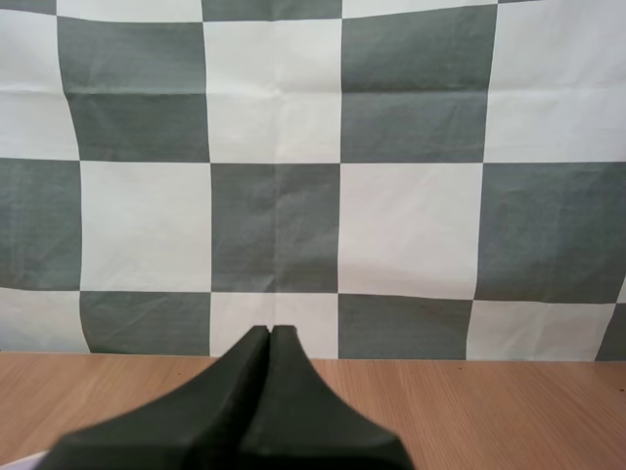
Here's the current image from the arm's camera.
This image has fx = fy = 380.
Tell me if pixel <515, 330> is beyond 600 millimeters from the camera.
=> no
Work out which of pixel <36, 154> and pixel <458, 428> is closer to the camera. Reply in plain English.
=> Pixel <458, 428> is in front.
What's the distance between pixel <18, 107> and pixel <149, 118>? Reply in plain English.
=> 146 millimeters
